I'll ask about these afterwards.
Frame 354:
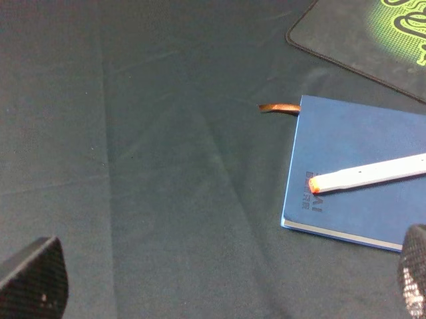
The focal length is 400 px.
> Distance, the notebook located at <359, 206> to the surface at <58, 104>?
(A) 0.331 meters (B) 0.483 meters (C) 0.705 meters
A
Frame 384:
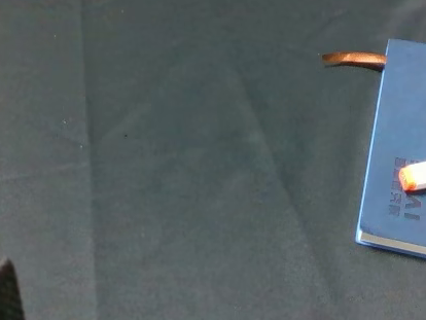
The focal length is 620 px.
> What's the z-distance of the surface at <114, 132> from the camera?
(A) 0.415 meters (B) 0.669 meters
A
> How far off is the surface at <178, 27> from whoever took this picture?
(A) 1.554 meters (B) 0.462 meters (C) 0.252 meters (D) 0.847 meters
B
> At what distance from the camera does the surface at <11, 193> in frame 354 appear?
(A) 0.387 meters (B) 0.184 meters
A
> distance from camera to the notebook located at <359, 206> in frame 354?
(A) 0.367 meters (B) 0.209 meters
A
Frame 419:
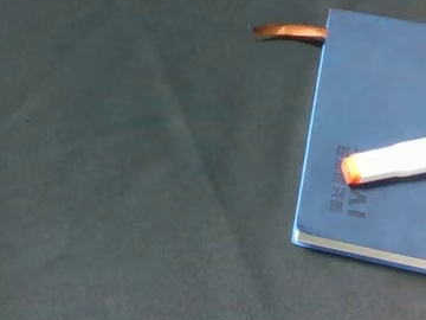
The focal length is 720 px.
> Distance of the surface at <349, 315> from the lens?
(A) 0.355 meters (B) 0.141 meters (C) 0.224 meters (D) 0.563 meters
A
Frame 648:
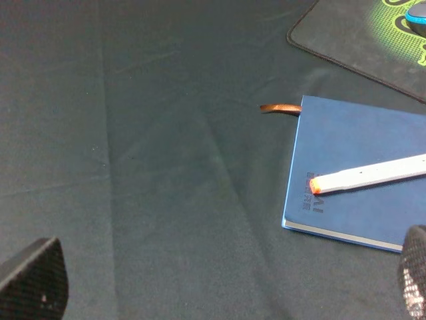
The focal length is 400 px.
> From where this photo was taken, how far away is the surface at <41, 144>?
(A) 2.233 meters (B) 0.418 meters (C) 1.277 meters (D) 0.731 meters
B
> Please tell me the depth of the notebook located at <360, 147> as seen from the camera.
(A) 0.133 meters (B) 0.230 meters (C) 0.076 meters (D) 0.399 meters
D
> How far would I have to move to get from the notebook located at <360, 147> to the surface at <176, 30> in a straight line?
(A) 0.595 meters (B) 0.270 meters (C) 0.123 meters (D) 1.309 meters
B
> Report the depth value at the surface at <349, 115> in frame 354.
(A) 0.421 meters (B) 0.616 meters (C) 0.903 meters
A
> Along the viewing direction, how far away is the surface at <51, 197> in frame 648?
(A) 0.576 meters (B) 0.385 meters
B
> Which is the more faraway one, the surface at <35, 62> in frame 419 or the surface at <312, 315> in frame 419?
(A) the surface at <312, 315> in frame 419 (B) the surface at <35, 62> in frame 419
B
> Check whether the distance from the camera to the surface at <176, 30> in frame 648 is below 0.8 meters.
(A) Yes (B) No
A
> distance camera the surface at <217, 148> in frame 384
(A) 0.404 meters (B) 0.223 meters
A
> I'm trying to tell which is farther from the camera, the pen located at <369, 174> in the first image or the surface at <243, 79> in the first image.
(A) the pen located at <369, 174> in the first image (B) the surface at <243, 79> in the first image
B
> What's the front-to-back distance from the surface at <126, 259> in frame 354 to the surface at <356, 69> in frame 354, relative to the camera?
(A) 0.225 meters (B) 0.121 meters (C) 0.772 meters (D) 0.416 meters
B
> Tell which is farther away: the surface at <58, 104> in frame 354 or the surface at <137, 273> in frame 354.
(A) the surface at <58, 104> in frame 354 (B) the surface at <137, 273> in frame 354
A
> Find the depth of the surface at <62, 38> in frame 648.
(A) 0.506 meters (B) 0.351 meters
A
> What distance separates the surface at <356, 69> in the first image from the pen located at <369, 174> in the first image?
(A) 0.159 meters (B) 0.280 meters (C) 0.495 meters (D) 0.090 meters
A
